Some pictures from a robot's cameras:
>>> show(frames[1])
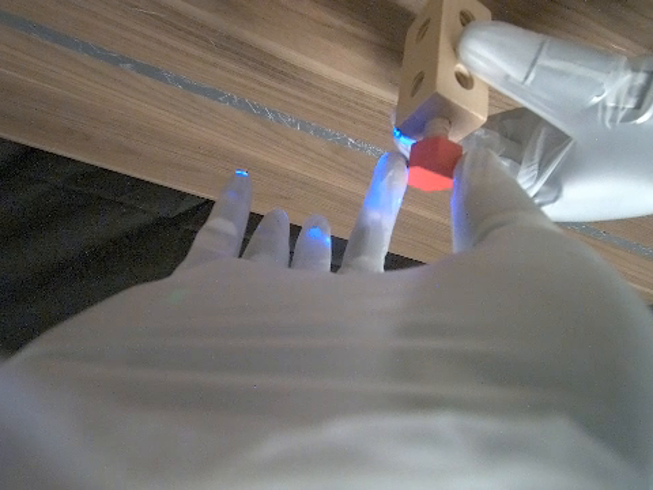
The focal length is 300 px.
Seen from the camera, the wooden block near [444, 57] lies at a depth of 14 cm.
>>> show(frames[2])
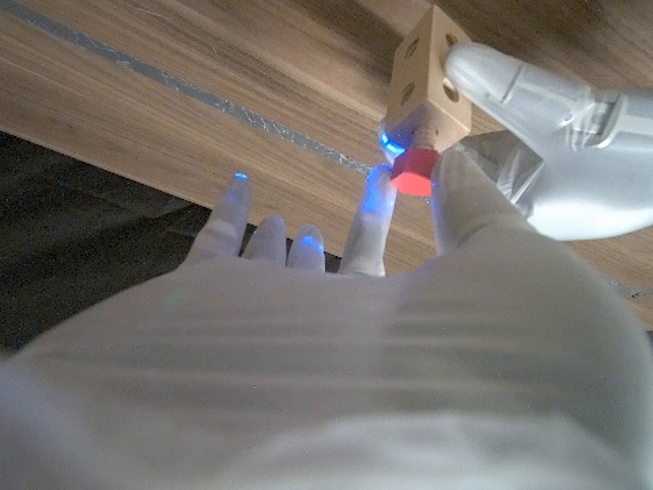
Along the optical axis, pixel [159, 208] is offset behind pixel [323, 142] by 17 cm.
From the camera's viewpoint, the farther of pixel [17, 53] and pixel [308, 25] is pixel [17, 53].
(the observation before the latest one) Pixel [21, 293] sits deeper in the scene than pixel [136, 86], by 10 cm.
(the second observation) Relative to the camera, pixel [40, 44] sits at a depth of 33 cm.
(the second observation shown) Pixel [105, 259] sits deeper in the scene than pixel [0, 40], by 16 cm.
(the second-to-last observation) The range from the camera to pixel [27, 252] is 47 cm.
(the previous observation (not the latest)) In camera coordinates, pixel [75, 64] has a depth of 34 cm.
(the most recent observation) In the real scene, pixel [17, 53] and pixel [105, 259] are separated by 26 cm, point to point.
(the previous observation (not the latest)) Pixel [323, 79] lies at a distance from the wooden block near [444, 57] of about 19 cm.
